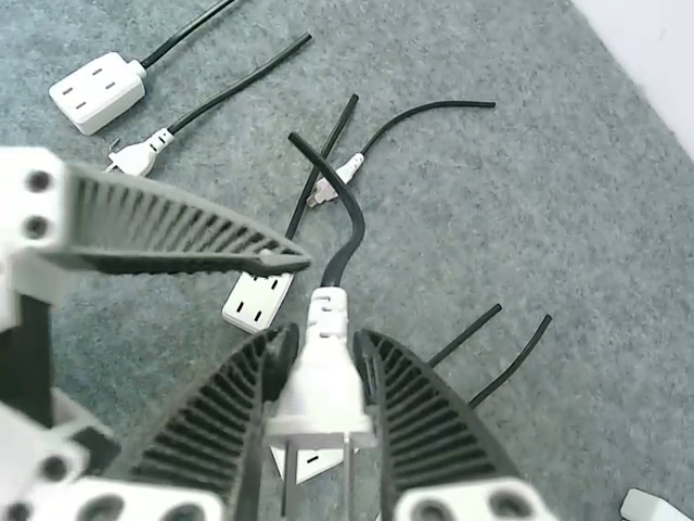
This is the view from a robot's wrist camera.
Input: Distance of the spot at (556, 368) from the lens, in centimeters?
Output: 33.8 centimeters
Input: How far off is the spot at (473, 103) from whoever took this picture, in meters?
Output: 0.376 meters
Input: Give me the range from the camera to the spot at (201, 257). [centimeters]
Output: 14.6 centimeters
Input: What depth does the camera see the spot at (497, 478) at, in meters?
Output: 0.081 meters
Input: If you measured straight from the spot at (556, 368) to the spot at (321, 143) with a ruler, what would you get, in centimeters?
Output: 22.6 centimeters
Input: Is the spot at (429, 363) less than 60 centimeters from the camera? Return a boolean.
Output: True
